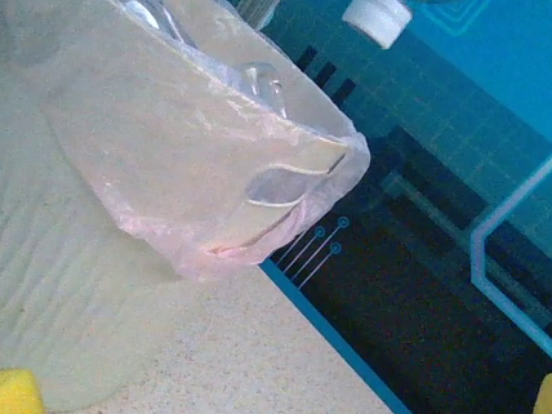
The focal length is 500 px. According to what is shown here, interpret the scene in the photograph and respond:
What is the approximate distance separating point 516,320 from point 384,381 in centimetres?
21.5

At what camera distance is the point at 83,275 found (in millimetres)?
302

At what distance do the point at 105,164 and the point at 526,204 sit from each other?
1.926ft

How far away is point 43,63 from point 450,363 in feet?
2.18

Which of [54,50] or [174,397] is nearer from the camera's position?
[54,50]

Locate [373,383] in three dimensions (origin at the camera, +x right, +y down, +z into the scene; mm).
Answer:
(146, 265, 747)

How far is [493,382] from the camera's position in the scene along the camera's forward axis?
0.69 metres

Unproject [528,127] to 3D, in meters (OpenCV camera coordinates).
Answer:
(0.335, -0.106, 0.661)

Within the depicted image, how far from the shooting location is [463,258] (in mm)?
707

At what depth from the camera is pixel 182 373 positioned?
508mm

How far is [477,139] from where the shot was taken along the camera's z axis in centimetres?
69.1

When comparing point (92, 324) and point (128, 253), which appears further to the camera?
point (92, 324)

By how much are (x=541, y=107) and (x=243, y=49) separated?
41.8cm

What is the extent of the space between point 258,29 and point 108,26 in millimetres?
638

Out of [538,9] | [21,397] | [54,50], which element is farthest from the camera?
[538,9]

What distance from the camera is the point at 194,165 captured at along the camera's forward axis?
26.5cm

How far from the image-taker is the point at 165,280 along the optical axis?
1.048ft

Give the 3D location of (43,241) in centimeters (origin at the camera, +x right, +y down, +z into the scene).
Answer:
(-13.7, 2.0, 29.4)

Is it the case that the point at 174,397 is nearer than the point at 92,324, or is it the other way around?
the point at 92,324

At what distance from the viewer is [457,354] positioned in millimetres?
715

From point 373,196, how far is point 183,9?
16.34 inches

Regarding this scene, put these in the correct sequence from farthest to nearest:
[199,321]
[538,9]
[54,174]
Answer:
[538,9]
[199,321]
[54,174]

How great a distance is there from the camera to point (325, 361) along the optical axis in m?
0.69
